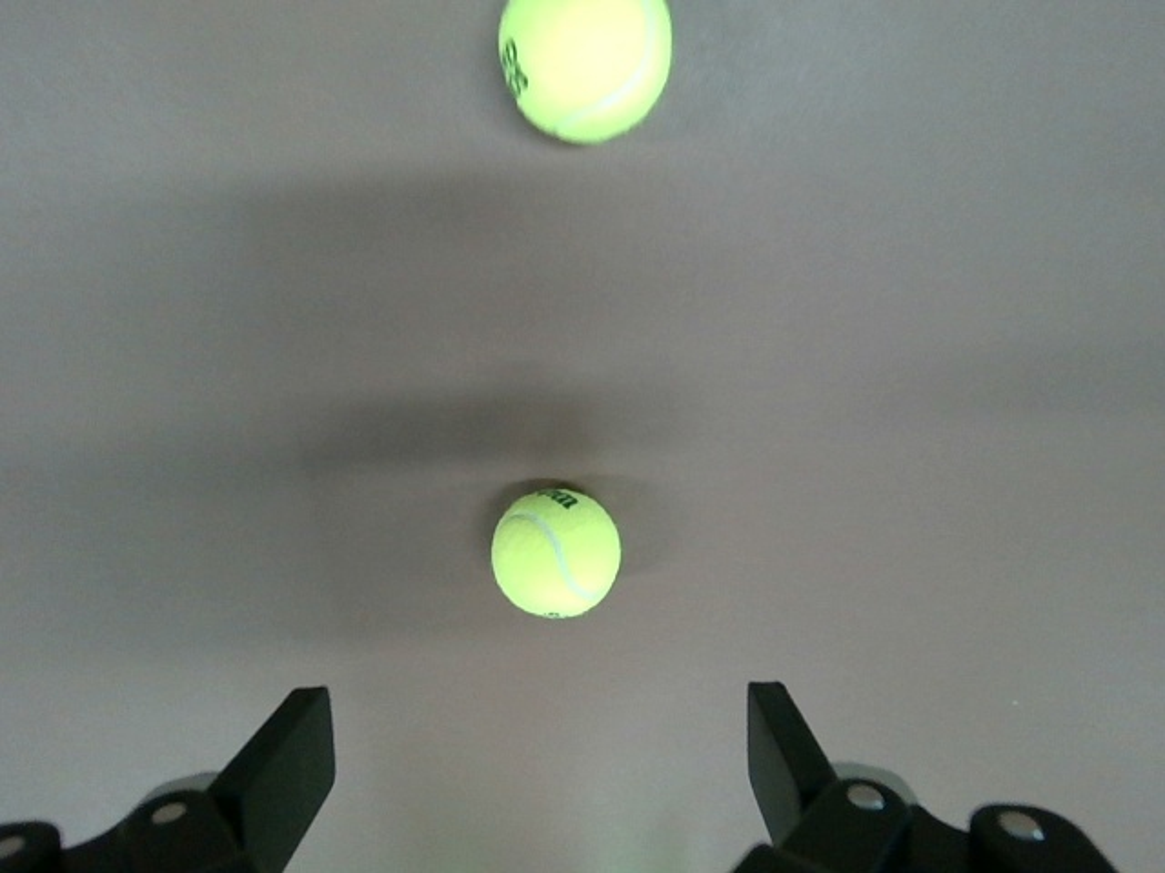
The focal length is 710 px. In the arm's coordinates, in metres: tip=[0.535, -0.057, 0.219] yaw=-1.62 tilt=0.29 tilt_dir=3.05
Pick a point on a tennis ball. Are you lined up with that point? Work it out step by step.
Tennis ball: pixel (585, 62)
Where the gripper would land: (566, 389)
Error right in the image ≈ 0.011 m
Error up in the image ≈ 0.145 m
Image right, in the arm's axes = (cos(yaw), sin(yaw)) = (cos(-1.62), sin(-1.62)) = (-0.049, -0.999)
Image up, in the arm's axes = (-sin(yaw), cos(yaw)) = (0.999, -0.049)
Move = error right * image right + error up * image up = 0.011 * (-0.049, -0.999) + 0.145 * (0.999, -0.049) = (0.144, -0.018) m
Goal = tip + move = (0.535, -0.057) + (0.144, -0.018) = (0.679, -0.075) m
Distance to move = sqrt(0.144^2 + (-0.018)^2) = 0.145 m
Lined up (within 0.02 m)? 0.145 >= 0.02, so no
